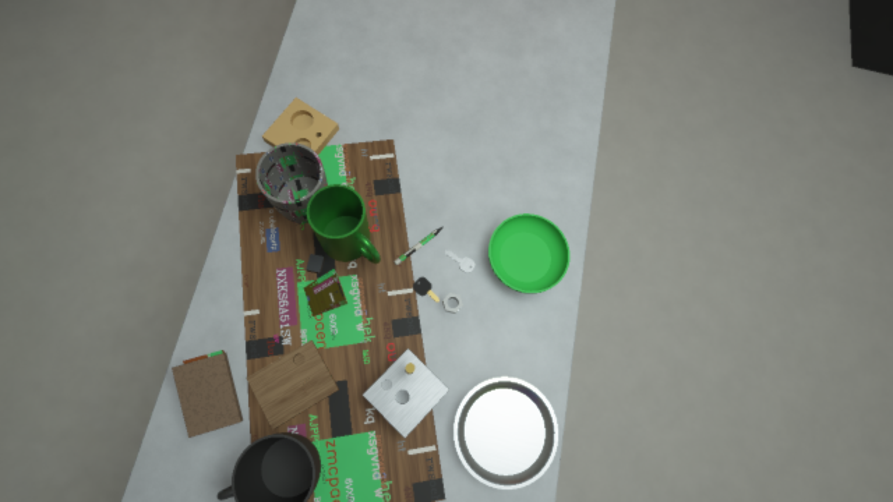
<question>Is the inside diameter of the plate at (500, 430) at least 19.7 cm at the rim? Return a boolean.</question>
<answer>false</answer>
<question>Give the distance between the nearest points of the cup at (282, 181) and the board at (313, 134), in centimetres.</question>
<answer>approximately 1.0 cm</answer>
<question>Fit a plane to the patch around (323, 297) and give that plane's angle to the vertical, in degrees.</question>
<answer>approximately 51°</answer>
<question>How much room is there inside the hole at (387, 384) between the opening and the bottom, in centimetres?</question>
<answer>approximately 0.8 cm</answer>
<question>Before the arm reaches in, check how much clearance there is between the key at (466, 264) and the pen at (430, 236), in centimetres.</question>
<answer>approximately 2.6 cm</answer>
